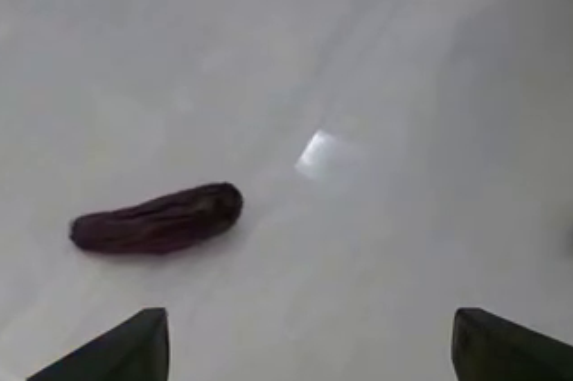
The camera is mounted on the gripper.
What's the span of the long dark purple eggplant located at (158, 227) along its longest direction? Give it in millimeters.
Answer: 57
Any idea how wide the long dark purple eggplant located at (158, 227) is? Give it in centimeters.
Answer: 1.8
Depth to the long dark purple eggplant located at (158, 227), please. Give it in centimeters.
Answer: 19.2
